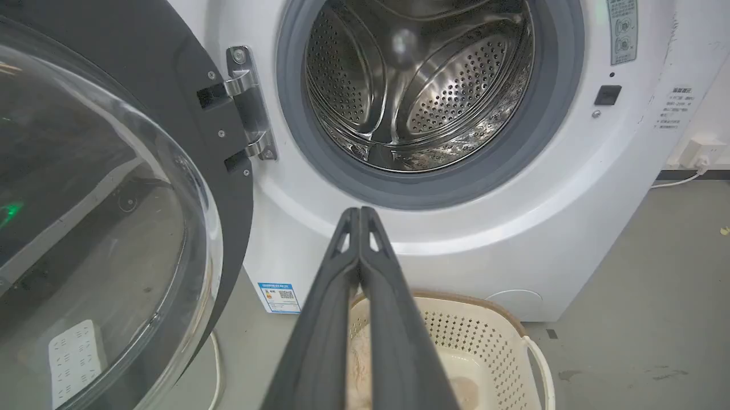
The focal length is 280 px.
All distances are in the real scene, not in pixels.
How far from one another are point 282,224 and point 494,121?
348 mm

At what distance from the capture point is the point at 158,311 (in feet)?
0.91

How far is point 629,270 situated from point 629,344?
214mm

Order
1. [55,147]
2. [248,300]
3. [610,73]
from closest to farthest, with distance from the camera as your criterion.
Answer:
[55,147], [610,73], [248,300]

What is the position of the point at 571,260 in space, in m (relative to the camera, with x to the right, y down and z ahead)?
(0.335, 0.101, 0.426)

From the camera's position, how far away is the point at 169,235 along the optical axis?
0.27m

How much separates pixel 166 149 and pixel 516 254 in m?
0.46

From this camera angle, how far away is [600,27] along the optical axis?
10.15 inches

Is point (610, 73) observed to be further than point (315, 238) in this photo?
No

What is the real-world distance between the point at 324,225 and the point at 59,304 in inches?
11.82

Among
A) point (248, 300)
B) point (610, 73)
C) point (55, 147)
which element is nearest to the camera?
point (55, 147)

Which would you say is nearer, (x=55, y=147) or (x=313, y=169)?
(x=55, y=147)

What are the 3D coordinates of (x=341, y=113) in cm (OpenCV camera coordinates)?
(-2.8, -12.9, 42.8)

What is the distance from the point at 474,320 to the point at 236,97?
0.51 metres

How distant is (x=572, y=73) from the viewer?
0.925 feet

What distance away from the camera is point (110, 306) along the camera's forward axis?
255mm

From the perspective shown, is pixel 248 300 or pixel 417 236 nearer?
pixel 417 236

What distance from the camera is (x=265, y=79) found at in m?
0.32

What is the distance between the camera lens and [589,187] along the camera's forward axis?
1.128ft

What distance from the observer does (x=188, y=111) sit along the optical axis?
253mm

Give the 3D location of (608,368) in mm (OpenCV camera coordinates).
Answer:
(471, 324, 493)

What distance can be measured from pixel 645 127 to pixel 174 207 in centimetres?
50.2

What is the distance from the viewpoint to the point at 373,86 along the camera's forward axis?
410mm
